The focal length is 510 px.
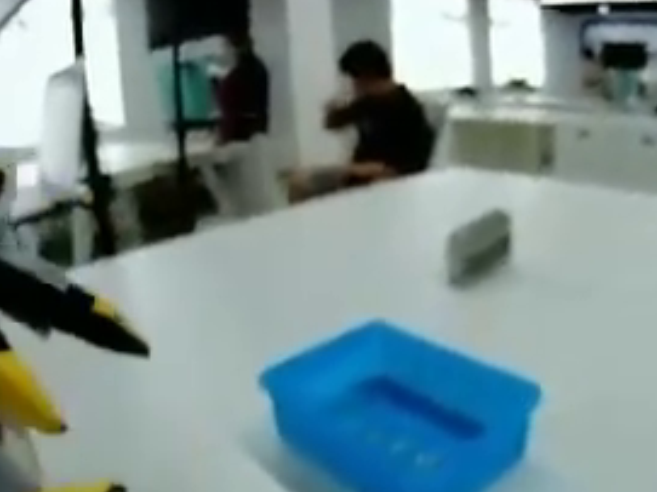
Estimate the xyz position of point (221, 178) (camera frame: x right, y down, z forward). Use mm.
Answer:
(-533, -333, 2511)

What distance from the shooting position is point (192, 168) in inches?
99.37

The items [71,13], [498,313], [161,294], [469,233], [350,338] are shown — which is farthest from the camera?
[71,13]

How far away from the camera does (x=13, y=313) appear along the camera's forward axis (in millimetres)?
285

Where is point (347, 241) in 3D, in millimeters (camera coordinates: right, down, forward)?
(31, -7, 824)

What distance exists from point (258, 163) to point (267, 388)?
2.233 m

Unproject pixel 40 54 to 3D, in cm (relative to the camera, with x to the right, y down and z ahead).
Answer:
(-229.1, -146.2, 337.4)

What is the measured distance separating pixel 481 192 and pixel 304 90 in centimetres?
337.1

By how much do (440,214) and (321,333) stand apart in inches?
18.50

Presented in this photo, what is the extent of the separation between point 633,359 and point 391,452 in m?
0.249

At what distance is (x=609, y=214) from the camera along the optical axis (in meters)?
0.845

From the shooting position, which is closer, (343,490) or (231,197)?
(343,490)

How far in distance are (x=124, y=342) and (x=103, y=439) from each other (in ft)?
0.426

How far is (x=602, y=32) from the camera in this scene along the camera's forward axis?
183.02 inches

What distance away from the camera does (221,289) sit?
67.2cm

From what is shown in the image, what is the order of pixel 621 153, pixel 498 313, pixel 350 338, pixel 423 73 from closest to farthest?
pixel 350 338, pixel 498 313, pixel 621 153, pixel 423 73

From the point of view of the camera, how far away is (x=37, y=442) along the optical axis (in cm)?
37.2

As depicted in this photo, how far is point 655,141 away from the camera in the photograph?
7.052 feet

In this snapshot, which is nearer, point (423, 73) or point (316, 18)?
point (316, 18)

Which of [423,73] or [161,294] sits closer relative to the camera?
[161,294]

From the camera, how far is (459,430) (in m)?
0.354

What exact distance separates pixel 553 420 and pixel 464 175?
95.9 centimetres

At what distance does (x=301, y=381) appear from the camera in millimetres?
389
